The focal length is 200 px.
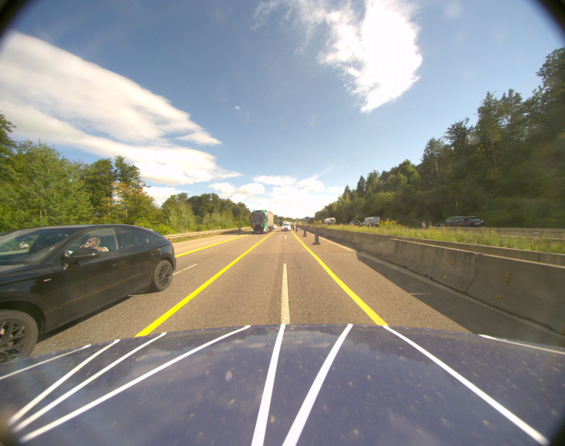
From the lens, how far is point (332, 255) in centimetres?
987

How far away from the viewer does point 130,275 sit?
3.82m

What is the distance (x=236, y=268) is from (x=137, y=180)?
88.1 m

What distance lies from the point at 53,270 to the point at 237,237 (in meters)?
21.7

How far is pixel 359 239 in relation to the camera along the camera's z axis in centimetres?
1306

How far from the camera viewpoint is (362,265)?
24.3ft

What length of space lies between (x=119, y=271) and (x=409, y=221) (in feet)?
166

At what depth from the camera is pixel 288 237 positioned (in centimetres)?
2221

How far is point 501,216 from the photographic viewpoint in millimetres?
25954

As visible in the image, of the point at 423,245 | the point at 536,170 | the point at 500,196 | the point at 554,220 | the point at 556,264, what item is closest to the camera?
the point at 556,264

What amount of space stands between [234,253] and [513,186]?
53.5 m

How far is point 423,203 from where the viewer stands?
39.5 meters

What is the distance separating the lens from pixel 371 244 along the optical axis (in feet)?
36.8

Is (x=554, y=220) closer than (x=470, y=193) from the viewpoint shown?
Yes

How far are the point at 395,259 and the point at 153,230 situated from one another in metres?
33.5

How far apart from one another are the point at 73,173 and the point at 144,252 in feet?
81.0

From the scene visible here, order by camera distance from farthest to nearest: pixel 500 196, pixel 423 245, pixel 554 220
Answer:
pixel 500 196
pixel 554 220
pixel 423 245

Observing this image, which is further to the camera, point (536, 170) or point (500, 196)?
point (500, 196)

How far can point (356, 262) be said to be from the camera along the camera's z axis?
811cm

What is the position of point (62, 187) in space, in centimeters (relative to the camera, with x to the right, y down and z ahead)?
(-2125, -362, 1910)

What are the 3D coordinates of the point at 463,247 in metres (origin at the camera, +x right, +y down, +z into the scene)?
(5.28, 0.64, 5.83)

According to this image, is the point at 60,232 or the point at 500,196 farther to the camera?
the point at 500,196

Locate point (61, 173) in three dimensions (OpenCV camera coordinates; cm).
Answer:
(-2027, -477, 1812)
